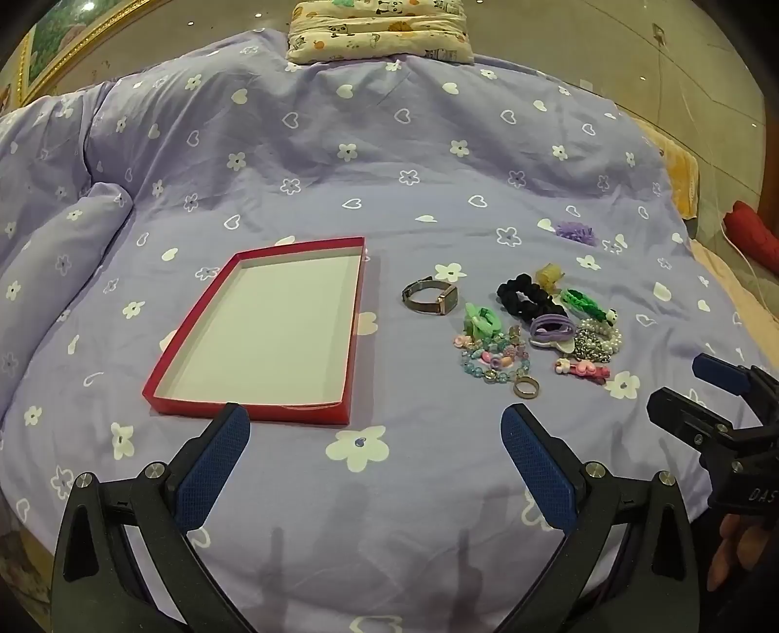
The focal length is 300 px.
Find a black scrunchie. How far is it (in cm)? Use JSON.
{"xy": [539, 304], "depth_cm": 30.0}
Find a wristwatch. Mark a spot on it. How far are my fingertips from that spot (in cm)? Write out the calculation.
Where the fingertips would meet: at (375, 398), depth ~ 13.1 cm
Wristwatch: at (444, 304), depth ~ 32.3 cm
Ahead = object depth - fingertip depth = 32.3 - 13.1 = 19.2 cm
Right of the fingertips ~ 7.5 cm
Down from the fingertips ~ -5.2 cm
Total distance = sqrt(ahead**2 + right**2 + down**2) = sqrt(19.2**2 + 7.5**2 + (-5.2)**2) = 21.3 cm
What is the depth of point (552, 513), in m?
0.061
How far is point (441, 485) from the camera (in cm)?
17.0
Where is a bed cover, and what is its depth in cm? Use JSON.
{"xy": [407, 519], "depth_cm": 15.3}
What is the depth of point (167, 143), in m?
0.492
